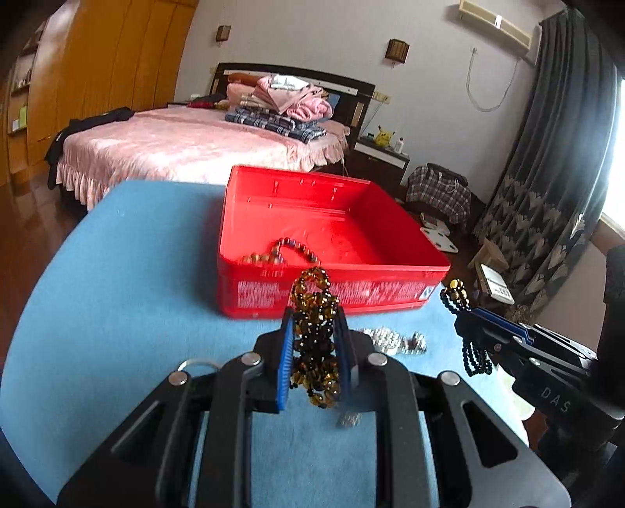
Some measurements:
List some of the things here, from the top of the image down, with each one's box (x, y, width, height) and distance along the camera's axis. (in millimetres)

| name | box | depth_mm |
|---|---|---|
| pink bed | [57, 107, 292, 103] | 717 |
| plaid folded blanket | [236, 107, 82, 23] | 1208 |
| plaid folded blanket | [225, 108, 101, 36] | 1249 |
| yellow plush toy | [374, 125, 21, 23] | 1824 |
| black nightstand | [318, 138, 92, 62] | 1874 |
| red plastic box | [218, 166, 232, 152] | 347 |
| brown bead bracelet | [241, 237, 80, 28] | 282 |

